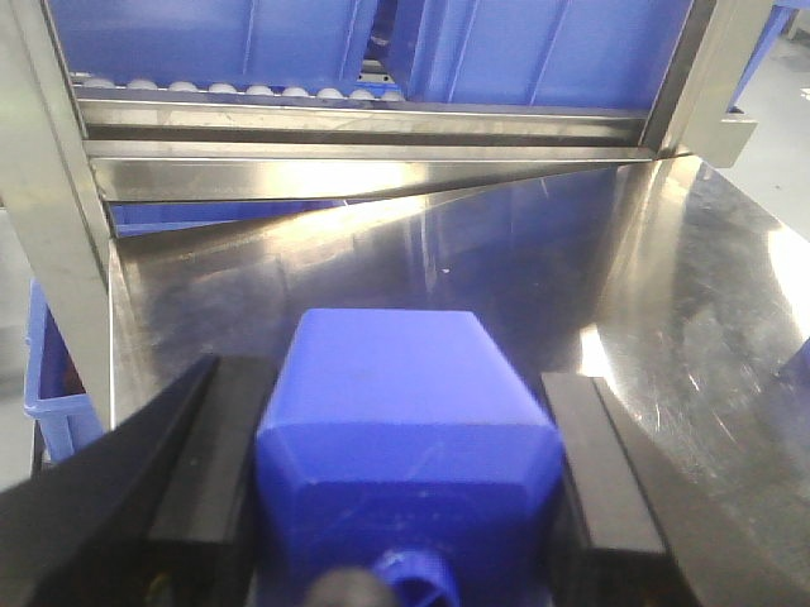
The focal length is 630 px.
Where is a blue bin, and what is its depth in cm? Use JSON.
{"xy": [572, 53], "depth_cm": 64.3}
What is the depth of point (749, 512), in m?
0.377
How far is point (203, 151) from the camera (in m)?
0.516
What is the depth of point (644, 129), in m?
0.695
